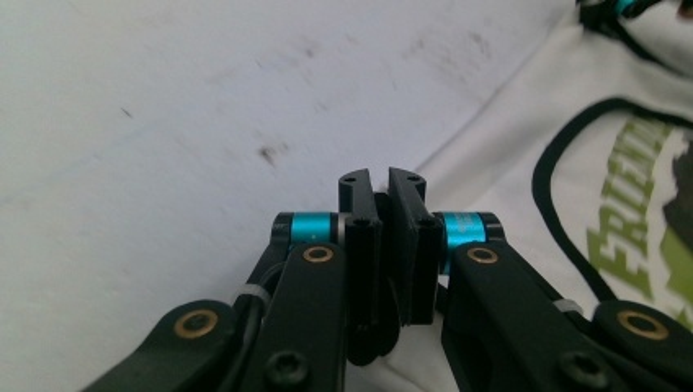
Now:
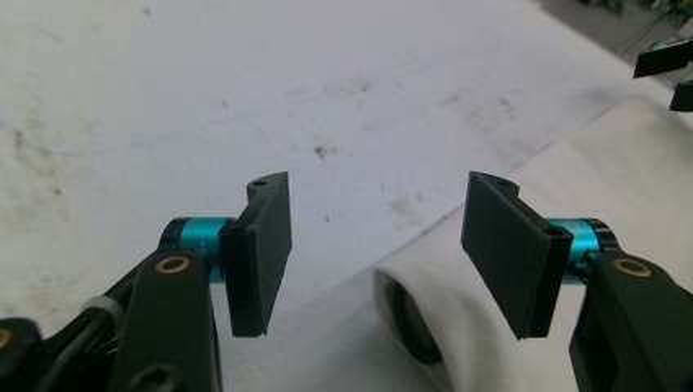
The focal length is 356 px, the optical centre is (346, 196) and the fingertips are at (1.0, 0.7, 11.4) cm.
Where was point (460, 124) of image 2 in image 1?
[432, 78]
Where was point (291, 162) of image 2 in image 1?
[231, 177]
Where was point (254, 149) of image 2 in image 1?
[176, 170]
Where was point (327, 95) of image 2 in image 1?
[264, 71]
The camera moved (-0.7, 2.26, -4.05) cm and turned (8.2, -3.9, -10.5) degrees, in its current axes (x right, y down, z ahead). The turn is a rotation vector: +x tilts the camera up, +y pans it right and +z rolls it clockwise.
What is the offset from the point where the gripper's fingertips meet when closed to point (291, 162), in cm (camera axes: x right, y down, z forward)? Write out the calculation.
Match in image 1: (231, 177)
Lens distortion: small
Corrected for the turn = (231, 177) rotated by (-8.2, 3.9, 10.5) degrees = (258, 210)
Parallax in y = 210 - 162 = 48 px
Pixels from centre = 210 - 196 = 14 px
Depth = (focal length * move down - pixels from centre * move ahead) / parallax = (356 * 2.26 - 14 * (-4.05)) / 48 = (804.56 - (-56.7)) / 48 = 861.26 / 48 = 17.9 cm
Right of the camera = (x - centre x) * depth / focal length = (291 - 346) * 17.9 / 356 = -2.8 cm
Down from the camera = (y - centre y) * depth / focal length = (162 - 196) * 17.9 / 356 = -1.7 cm
Offset = (right, down, depth) - fingertips = (-2.8, -1.7, 17.9) - (1.0, 0.7, 11.4) = (-3.8, -2.4, 6.5) cm
Between the fingers? no
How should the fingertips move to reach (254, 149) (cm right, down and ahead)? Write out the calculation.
Match in image 1: (176, 170)
Lens distortion: small
Corrected for the turn = (176, 170) rotated by (-8.2, 3.9, 10.5) degrees = (208, 193)
Parallax in x = 208 - 254 = -46 px
Pixels from centre = 208 - 346 = -138 px
Depth = (focal length * move right - pixels from centre * move ahead) / parallax = (356 * (-0.7) - (-138) * (-4.05)) / (-46) = (-249.2 - 558.9) / (-46) = -808.1 / (-46) = 17.6 cm
Right of the camera = (x - centre x) * depth / focal length = (254 - 346) * 17.6 / 356 = -4.5 cm
Down from the camera = (y - centre y) * depth / focal length = (149 - 196) * 17.6 / 356 = -2.3 cm
Offset = (right, down, depth) - fingertips = (-4.5, -2.3, 17.6) - (1.0, 0.7, 11.4) = (-5.5, -3.0, 6.2) cm
Between the fingers? no
